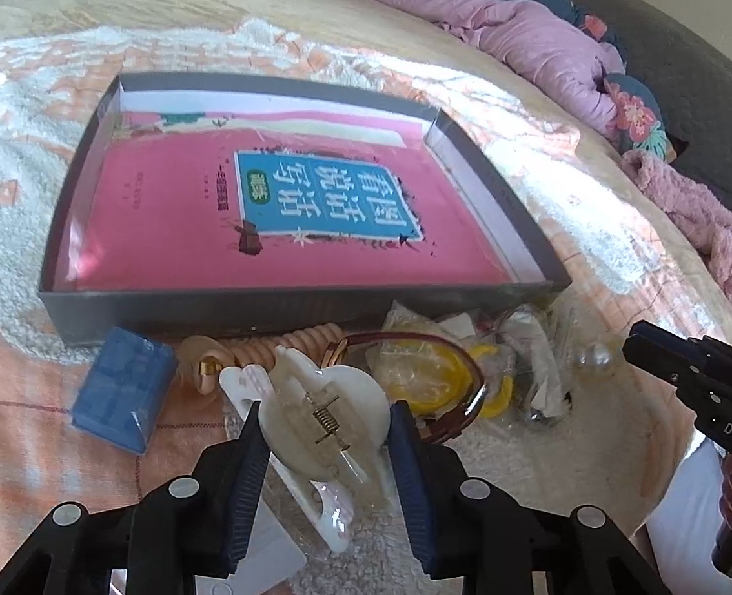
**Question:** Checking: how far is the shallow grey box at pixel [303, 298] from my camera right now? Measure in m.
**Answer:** roughly 0.166 m

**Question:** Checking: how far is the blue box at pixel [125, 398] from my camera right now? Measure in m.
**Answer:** roughly 0.119 m

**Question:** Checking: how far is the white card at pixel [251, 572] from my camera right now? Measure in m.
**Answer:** roughly 0.104 m

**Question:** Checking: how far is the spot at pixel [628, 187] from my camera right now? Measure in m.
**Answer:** roughly 0.651 m

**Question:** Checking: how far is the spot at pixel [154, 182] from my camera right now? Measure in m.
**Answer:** roughly 0.218 m

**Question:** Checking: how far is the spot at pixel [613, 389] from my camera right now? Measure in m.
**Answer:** roughly 0.249 m

